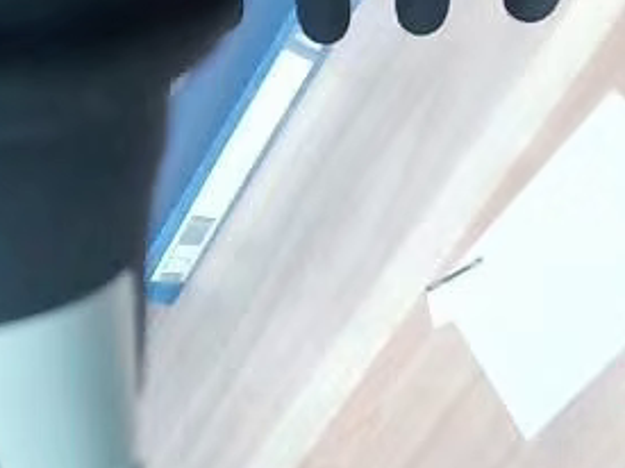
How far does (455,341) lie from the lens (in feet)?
1.879

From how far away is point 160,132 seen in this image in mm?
70

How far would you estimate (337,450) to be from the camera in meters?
0.632

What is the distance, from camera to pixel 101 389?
0.267 ft

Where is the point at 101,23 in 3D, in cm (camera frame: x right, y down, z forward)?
(-1.7, -1.7, 5.7)

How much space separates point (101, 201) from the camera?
0.218 ft

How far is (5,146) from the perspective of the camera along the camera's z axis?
0.189 ft

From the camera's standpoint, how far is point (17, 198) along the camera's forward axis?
0.061m

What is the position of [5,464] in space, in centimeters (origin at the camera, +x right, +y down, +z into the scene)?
(-3.4, 2.6, 7.9)

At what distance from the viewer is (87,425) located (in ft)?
0.267

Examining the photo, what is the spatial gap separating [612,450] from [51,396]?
461 millimetres

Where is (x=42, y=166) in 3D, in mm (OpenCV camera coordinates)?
(-23, -6, 60)

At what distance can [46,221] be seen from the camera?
64mm
